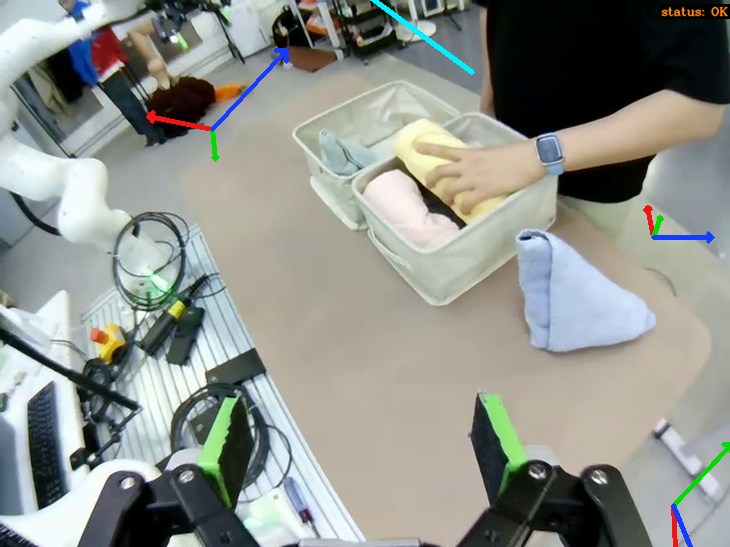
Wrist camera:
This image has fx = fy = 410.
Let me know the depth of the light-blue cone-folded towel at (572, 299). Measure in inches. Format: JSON {"result_in": 19.0}
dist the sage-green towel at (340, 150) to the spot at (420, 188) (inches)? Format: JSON {"result_in": 5.9}
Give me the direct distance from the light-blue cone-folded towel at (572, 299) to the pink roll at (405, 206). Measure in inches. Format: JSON {"result_in": 11.3}
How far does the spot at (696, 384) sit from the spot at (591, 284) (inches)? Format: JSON {"result_in": 50.4}
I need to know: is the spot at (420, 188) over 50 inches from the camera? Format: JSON {"result": false}
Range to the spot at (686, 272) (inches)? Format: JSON {"result_in": 56.0}
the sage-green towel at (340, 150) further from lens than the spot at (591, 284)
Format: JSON {"result": true}
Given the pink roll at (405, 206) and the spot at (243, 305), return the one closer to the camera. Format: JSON {"result": "pink roll at (405, 206)"}
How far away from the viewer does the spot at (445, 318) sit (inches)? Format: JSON {"result_in": 25.0}
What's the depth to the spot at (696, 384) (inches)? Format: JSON {"result_in": 46.9}
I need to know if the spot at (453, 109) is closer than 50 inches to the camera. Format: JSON {"result": true}
